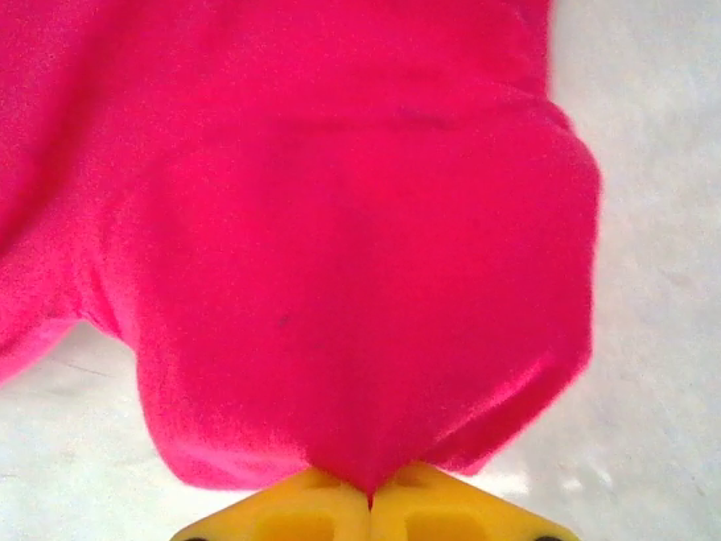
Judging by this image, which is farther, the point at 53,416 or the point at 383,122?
the point at 53,416

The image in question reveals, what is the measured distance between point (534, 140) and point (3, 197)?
0.26m

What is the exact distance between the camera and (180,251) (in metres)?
0.22

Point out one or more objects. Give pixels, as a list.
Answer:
- shirt [341,259]

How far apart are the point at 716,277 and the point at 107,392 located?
1.023ft

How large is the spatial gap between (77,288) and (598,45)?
273mm

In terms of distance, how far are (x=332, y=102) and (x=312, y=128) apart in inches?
0.61

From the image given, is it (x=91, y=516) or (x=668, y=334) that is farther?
(x=91, y=516)

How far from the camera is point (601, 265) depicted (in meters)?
0.24

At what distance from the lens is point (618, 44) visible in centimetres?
23.9

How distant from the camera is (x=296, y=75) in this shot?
9.45 inches

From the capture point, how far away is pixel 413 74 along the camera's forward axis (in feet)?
0.76

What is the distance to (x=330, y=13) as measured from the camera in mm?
244

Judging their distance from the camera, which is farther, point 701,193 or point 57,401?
point 57,401

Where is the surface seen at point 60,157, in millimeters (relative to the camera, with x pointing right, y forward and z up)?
(-151, 261, 57)

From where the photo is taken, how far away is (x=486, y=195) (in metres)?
0.20

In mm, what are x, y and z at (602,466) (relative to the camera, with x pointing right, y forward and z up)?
(118, 248, -96)

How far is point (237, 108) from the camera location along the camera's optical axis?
0.24 metres
